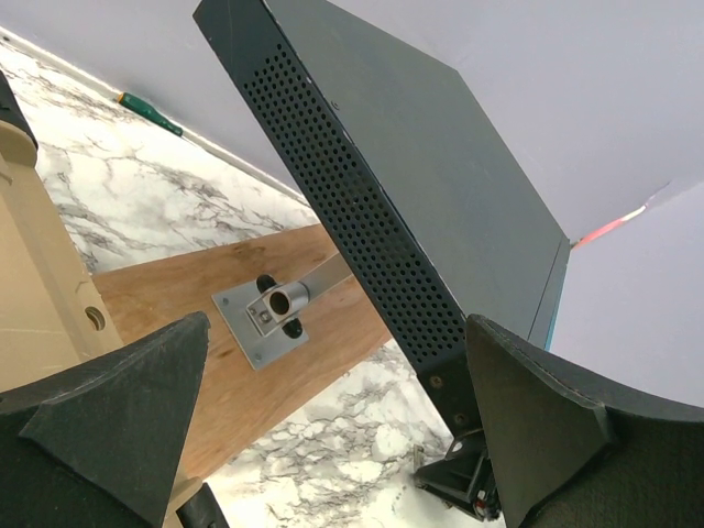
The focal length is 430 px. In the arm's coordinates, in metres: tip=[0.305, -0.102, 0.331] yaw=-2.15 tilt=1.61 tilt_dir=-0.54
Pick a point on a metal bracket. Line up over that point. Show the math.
Metal bracket: at (260, 310)
Where the gripper would land: (58, 511)
Offset right in the picture ≈ 0.110 m
Offset up in the picture ≈ 0.223 m
Picture right, in the arm's axes = (cos(yaw), sin(yaw)) = (cos(-2.15), sin(-2.15)) = (-0.547, -0.837)
Picture up, in the arm's axes = (-sin(yaw), cos(yaw)) = (0.837, -0.547)
Move = offset right * picture right + offset up * picture up = 0.110 * (-0.547, -0.837) + 0.223 * (0.837, -0.547) = (0.126, -0.214) m
New position = tip + move = (0.305, -0.102) + (0.126, -0.214) = (0.431, -0.316) m
Length of the move = sqrt(0.126^2 + (-0.214)^2) = 0.248 m
Already lined up (within 0.02 m)? 0.248 >= 0.02, so no
